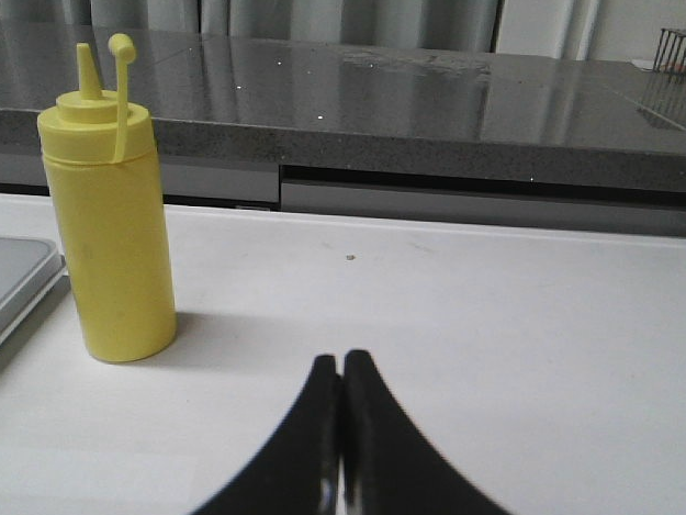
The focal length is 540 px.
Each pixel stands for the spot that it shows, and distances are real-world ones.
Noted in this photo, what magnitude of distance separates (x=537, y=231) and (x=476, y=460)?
331 millimetres

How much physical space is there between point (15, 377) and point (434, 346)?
283 millimetres

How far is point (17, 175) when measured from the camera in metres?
0.602

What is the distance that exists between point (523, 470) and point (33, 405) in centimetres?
29.1

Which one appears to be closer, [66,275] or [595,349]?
[595,349]

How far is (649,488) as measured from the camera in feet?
0.997

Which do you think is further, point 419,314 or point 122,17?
point 122,17

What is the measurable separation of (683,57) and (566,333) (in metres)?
0.807

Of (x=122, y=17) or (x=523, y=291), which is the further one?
(x=122, y=17)

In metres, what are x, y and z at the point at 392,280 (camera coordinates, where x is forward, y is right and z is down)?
(0.480, 0.044, 0.020)

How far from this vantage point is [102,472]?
0.967 feet

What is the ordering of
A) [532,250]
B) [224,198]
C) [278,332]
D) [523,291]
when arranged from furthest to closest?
[224,198]
[532,250]
[523,291]
[278,332]

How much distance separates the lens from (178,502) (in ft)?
0.926

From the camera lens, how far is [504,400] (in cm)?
35.9

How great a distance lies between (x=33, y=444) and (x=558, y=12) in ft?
3.575

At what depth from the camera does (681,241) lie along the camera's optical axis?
58.0 centimetres

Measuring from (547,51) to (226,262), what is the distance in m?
0.867

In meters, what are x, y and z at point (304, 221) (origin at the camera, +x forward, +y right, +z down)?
(0.577, -0.041, -0.039)

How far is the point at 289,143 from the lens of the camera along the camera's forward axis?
0.548m

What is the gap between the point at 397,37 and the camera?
1.099 m

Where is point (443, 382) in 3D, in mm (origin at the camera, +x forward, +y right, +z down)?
(370, 68, 85)

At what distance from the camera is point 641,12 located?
1.028m

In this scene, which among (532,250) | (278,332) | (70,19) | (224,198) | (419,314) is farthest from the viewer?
(70,19)
